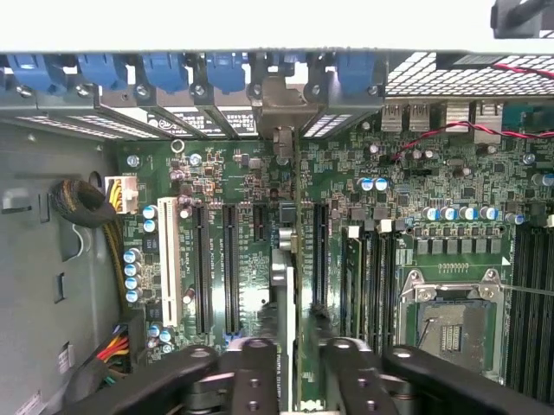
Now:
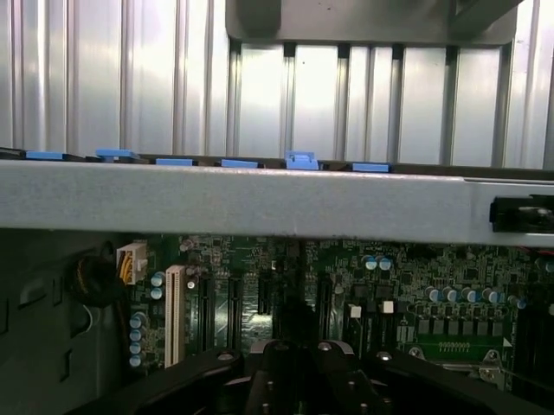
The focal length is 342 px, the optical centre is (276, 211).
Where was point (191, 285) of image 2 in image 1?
[184, 215]
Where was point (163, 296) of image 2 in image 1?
[156, 230]
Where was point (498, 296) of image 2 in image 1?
[495, 213]
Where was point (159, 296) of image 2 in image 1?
[152, 228]
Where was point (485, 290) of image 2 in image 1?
[482, 209]
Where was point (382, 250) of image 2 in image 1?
[377, 172]
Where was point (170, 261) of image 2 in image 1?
[162, 193]
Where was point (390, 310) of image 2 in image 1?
[389, 229]
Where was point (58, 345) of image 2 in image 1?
[49, 264]
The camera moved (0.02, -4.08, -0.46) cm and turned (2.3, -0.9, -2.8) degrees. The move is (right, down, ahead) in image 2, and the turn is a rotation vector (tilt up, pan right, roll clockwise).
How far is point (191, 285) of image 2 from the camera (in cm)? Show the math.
Same point in image 1: (184, 215)
Lens distortion: small
Corrected for the turn = (184, 215) rotated by (-2.3, 0.9, 2.8) degrees = (189, 224)
Disparity in y = 224 - 285 = -61 px
Pixels from centre = 224 - 211 = 13 px
Depth = (focal length * move down - pixels from centre * move ahead) / disparity = (342 * (-4.08) - 13 * (-0.46)) / (-61) = (-1395.36 - (-5.98)) / (-61) = -1389.38 / (-61) = 22.8 cm
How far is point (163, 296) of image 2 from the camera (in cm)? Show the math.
Same point in image 1: (156, 230)
Lens distortion: small
Corrected for the turn = (156, 230) rotated by (-2.3, 0.9, 2.8) degrees = (161, 238)
Disparity in y = 238 - 296 = -58 px
Pixels from centre = 238 - 211 = 27 px
Depth = (focal length * move down - pixels from centre * move ahead) / disparity = (342 * (-4.08) - 27 * (-0.46)) / (-58) = (-1395.36 - (-12.42)) / (-58) = -1382.94 / (-58) = 23.8 cm
